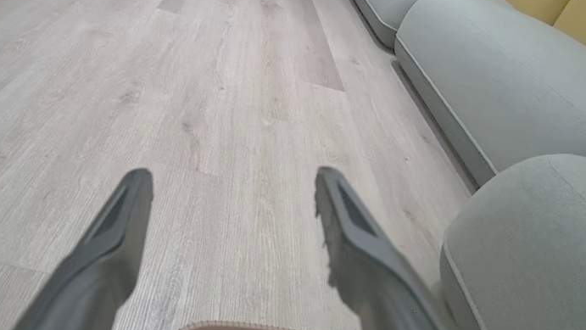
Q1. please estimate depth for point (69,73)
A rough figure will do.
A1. Roughly 3 feet

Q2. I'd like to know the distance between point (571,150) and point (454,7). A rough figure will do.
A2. Roughly 3 feet

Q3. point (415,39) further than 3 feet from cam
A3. Yes

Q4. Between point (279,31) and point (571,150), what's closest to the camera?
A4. Point (571,150)

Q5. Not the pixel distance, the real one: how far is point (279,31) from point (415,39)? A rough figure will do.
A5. Roughly 2 feet

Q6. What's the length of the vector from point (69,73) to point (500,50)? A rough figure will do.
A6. Roughly 4 feet

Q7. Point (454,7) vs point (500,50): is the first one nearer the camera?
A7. No

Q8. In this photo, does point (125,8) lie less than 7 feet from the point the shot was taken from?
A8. Yes

